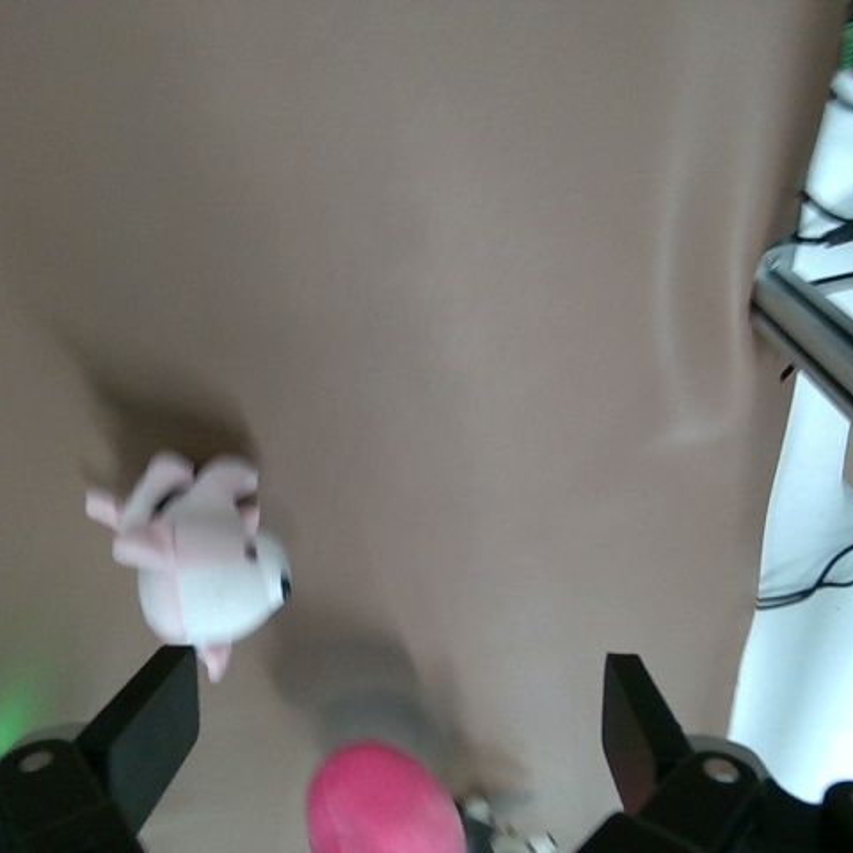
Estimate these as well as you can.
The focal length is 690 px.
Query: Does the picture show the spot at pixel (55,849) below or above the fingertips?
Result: Below
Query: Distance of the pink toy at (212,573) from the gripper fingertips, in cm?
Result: About 36.7 centimetres
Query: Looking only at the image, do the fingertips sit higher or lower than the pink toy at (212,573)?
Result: Lower
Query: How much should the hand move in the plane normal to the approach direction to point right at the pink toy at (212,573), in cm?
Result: Left: 15.7 centimetres, then down: 6.7 centimetres
